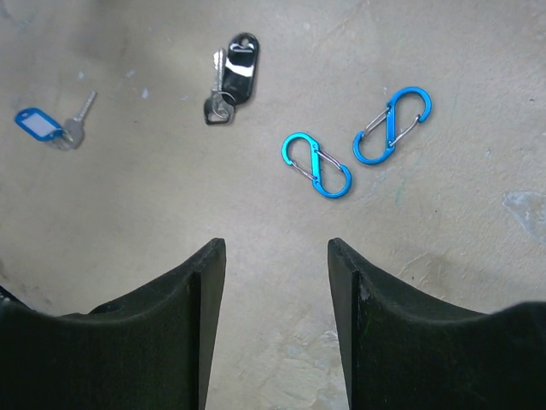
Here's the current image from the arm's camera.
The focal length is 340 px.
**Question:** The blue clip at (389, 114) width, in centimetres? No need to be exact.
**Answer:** 2 centimetres.

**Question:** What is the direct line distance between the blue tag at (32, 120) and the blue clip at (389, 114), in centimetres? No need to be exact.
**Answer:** 30 centimetres.

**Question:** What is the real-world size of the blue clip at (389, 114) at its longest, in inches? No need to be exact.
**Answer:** 2 inches.

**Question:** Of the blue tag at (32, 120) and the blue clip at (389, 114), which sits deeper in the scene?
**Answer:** The blue tag.

